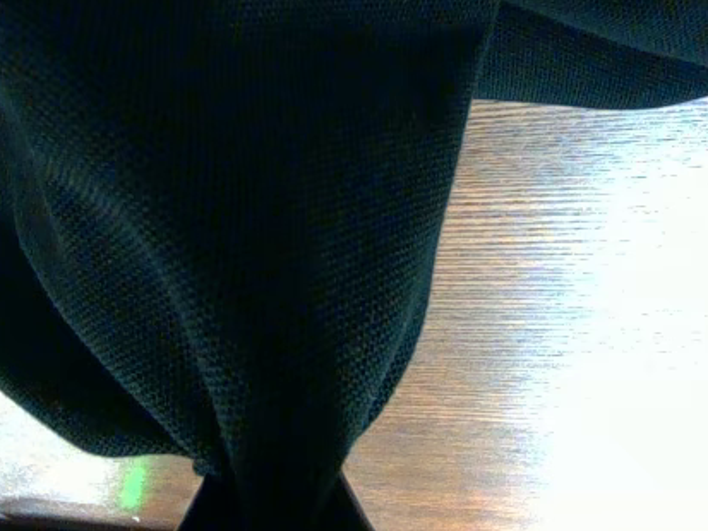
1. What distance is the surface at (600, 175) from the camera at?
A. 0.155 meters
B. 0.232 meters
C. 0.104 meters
A
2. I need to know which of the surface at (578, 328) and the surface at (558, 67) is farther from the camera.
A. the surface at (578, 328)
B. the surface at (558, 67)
A
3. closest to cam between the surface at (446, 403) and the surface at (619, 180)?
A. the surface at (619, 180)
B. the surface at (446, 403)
A
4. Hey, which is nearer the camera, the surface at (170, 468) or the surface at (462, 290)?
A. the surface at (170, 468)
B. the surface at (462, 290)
B
